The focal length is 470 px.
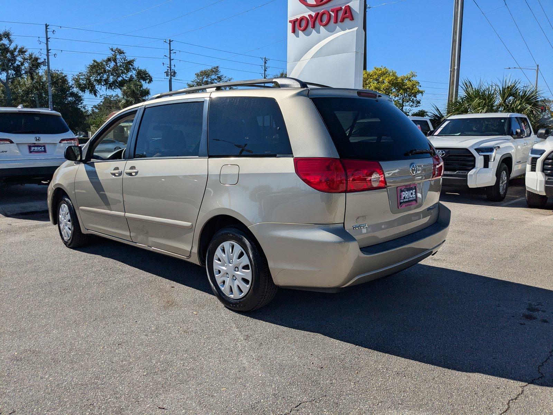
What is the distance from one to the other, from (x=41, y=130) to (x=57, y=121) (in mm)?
492

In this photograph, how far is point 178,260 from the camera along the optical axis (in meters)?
5.47

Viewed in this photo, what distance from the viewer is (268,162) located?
348cm

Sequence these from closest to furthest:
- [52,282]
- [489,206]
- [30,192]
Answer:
[52,282], [489,206], [30,192]

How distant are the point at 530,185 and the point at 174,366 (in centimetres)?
743

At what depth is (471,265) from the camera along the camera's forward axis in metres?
5.15

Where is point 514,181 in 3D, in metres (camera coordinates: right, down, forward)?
(6.64, -0.74, 13.21)

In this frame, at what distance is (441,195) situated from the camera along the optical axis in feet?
34.7

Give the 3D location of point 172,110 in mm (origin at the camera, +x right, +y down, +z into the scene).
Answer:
(-973, -908, 4441)

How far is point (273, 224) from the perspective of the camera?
3395 mm

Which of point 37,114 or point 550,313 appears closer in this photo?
point 550,313

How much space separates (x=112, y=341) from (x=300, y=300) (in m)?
1.60

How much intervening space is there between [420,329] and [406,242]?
2.15 feet

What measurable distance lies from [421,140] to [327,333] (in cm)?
184

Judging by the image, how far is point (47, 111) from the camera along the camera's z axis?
9633mm

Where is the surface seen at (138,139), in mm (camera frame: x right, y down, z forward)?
(-1381, -681, 4715)

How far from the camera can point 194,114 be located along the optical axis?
4180mm

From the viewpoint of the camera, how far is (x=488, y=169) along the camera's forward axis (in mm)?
9133

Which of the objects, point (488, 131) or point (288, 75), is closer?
point (488, 131)

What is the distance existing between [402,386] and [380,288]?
5.45ft

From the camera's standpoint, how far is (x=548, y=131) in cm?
938

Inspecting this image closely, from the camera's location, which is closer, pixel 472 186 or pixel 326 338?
pixel 326 338

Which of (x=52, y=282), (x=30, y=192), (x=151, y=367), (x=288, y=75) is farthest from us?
(x=288, y=75)
